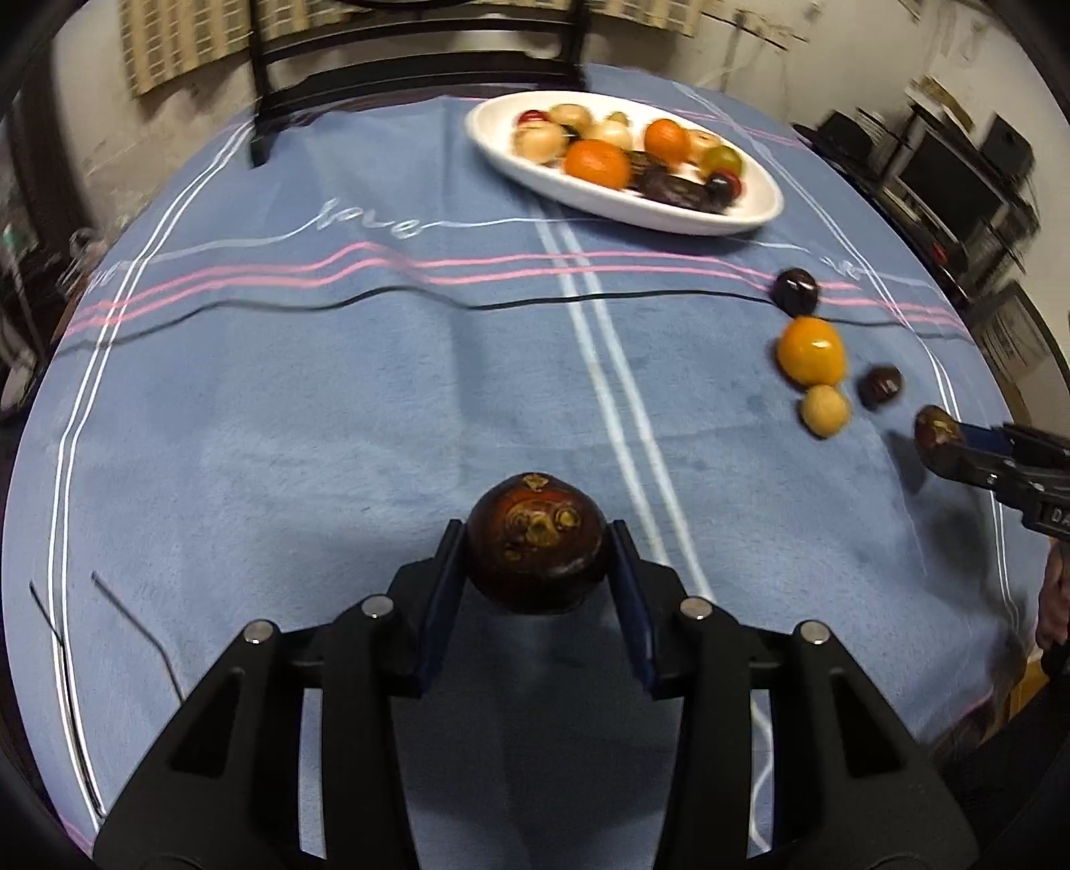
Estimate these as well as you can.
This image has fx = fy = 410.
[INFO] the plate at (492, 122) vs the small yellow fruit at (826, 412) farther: The plate.
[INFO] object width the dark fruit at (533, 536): 0.038 m.
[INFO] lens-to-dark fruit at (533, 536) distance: 0.103 m.
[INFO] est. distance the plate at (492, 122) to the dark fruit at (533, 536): 0.322 m.
